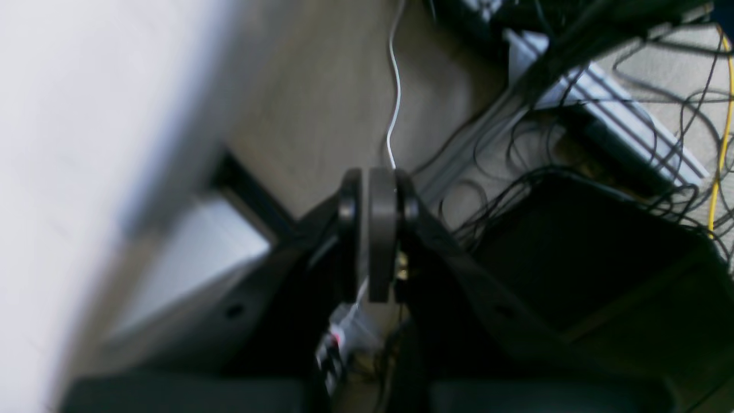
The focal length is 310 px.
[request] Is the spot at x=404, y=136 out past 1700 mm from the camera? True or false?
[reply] False
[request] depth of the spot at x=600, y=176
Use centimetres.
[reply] 68.0 cm
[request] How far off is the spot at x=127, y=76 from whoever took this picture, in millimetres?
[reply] 64 mm
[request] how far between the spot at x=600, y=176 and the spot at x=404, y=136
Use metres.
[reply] 0.438 m
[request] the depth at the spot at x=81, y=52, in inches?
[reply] 2.6 in
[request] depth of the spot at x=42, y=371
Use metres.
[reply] 0.106 m
